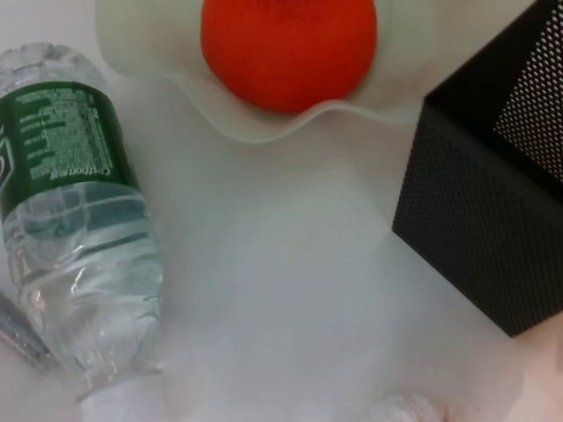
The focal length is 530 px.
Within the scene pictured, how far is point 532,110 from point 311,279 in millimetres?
121

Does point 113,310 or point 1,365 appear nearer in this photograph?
point 113,310

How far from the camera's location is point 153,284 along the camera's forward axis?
0.730ft

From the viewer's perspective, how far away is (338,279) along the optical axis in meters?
0.249

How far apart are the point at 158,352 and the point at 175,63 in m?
0.145

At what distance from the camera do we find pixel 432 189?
0.190 metres

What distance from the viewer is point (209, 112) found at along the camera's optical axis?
28.5 cm

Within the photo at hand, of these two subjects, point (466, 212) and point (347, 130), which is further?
point (347, 130)

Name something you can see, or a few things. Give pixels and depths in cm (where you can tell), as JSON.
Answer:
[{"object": "black perforated metal mesh box", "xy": [484, 220]}, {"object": "crumpled white mass", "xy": [405, 408], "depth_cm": 22.6}, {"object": "round orange-red fruit", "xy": [288, 48], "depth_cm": 24.3}, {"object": "green printed label", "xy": [69, 145], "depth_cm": 22.2}]

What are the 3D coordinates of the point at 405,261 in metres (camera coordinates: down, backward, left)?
(0.023, -0.249, -0.055)

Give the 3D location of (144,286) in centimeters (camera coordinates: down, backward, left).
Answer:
(3.0, -21.8, 5.8)

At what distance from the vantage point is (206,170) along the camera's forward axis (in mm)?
277

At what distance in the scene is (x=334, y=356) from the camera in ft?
0.775

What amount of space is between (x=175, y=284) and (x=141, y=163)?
0.229 ft

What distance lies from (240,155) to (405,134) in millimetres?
85

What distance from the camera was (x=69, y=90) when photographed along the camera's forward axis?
23.9 centimetres

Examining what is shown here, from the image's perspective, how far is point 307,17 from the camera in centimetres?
23.9

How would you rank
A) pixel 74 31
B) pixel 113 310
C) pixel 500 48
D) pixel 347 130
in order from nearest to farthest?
pixel 500 48
pixel 113 310
pixel 347 130
pixel 74 31
